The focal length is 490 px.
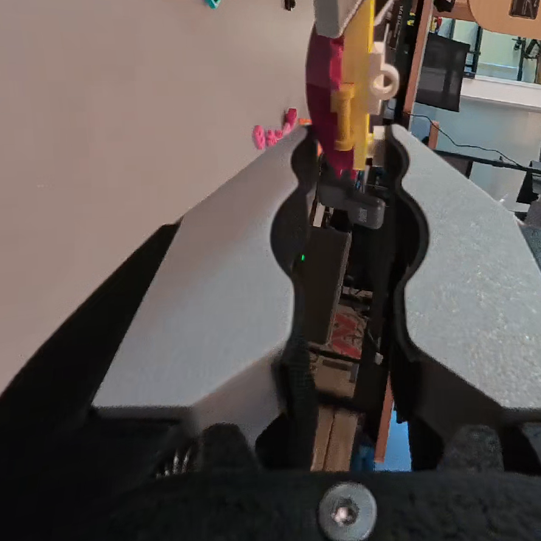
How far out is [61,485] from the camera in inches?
2.64

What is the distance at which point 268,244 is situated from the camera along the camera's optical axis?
93 millimetres

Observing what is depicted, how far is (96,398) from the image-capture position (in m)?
0.075

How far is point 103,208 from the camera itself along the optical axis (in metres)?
0.203

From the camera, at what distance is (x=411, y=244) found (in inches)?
3.93

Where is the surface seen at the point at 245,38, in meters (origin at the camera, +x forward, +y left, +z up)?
(0.286, 0.015, 0.145)

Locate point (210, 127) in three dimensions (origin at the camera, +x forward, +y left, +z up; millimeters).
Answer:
(276, 33, 84)

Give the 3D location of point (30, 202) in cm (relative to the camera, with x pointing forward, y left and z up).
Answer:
(16.7, 7.3, 2.4)

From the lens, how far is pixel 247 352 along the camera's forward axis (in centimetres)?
7.6

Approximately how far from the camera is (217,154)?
29.4cm

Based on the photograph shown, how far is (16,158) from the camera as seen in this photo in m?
0.156

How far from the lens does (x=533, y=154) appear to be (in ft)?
12.287
